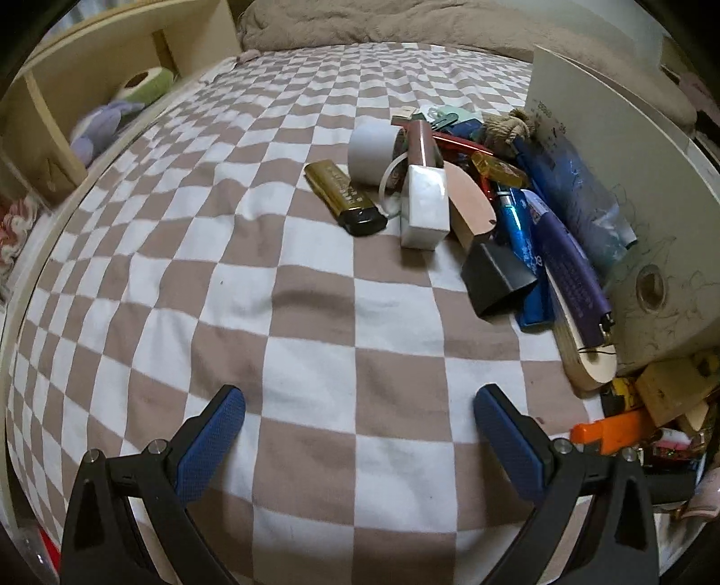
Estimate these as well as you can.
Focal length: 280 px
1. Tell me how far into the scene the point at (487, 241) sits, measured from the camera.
~13.1 cm.
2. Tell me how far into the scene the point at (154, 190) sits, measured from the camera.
~19.3 cm.
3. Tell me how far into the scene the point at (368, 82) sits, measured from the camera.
~31.4 cm.
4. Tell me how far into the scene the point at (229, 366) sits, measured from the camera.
~11.3 cm.
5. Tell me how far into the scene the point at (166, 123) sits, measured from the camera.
~29.5 cm.
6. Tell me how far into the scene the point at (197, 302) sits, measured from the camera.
~13.0 cm.
